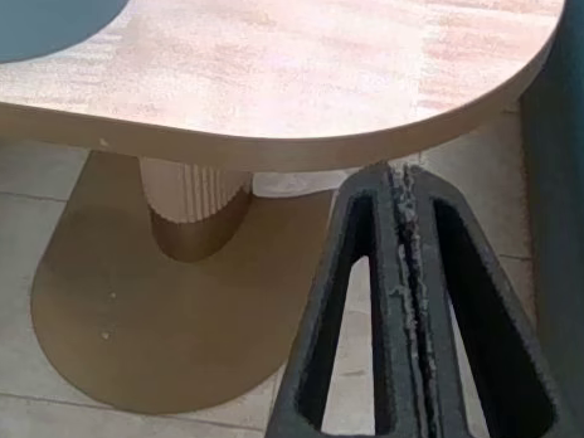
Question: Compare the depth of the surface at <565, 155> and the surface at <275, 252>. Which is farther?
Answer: the surface at <275, 252>

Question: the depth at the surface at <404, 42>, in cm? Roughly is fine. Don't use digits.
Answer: thirty-six centimetres

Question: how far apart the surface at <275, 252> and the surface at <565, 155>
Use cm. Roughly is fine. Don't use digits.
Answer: fifty centimetres

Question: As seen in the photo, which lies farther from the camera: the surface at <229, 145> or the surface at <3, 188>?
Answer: the surface at <3, 188>

